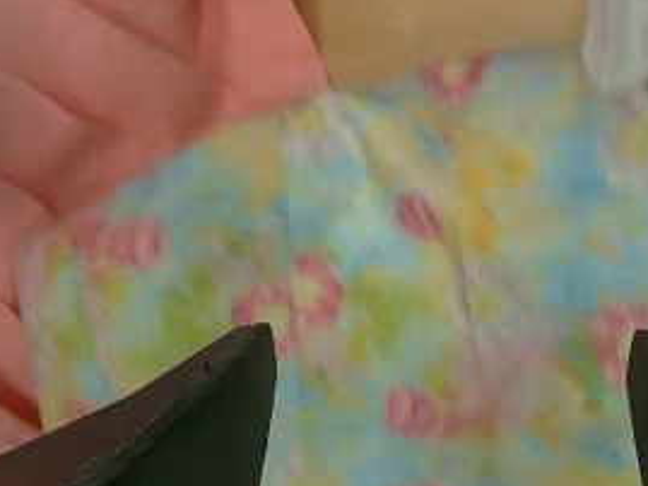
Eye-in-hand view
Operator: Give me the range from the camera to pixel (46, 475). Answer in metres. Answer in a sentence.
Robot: Pixel (46, 475) sits 0.087 metres from the camera.
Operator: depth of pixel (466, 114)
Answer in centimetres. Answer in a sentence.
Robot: The distance between the lens and pixel (466, 114) is 45.5 centimetres.
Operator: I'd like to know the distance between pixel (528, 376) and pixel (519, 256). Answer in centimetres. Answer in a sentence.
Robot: In the real scene, pixel (528, 376) and pixel (519, 256) are separated by 6.6 centimetres, point to point.
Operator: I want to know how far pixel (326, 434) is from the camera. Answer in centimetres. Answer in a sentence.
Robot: Pixel (326, 434) has a depth from the camera of 51.6 centimetres.
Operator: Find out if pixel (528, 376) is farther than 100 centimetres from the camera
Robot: nope
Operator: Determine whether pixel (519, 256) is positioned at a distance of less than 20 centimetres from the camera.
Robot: nope
